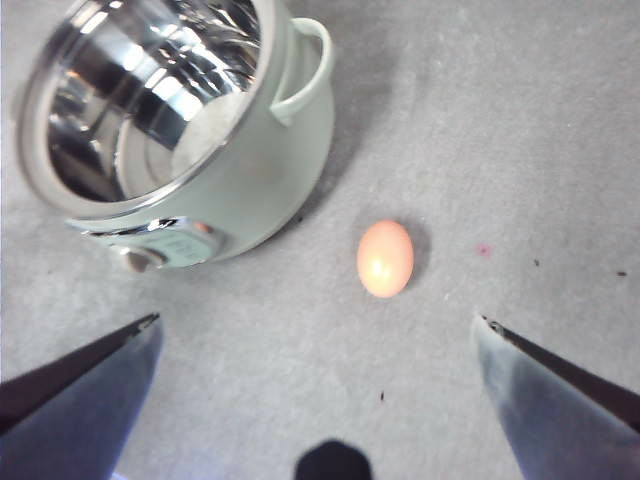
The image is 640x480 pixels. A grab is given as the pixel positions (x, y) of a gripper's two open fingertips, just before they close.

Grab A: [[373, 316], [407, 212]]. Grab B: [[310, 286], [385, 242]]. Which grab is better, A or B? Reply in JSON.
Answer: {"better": "A", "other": "finger_hits_object"}

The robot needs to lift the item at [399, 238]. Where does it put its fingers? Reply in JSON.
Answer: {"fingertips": [[352, 260], [429, 264]]}

